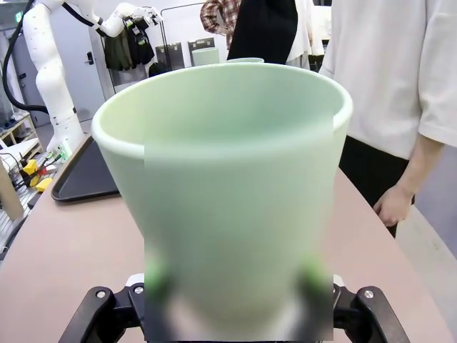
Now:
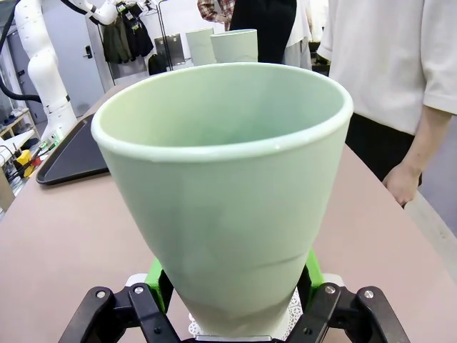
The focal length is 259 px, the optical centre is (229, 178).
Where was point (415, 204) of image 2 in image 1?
[410, 219]
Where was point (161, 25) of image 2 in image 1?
[162, 34]
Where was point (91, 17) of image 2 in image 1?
[97, 29]
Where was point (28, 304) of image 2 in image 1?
[56, 319]
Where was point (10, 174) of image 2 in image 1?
[16, 183]
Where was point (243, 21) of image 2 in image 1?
[245, 34]
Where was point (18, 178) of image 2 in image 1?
[24, 187]
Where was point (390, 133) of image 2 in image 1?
[386, 158]
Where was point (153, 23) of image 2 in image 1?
[155, 32]
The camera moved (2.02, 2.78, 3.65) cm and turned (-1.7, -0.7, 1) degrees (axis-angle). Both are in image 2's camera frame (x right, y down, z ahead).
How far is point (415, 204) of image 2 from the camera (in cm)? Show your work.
Same point in image 1: (410, 219)
Lens distortion: too large to triangulate
Depth by eye ≈ 130.4 cm
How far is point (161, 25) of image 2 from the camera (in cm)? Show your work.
Same point in image 1: (162, 34)
Lens distortion: too large to triangulate
Depth by eye ≈ 345.4 cm
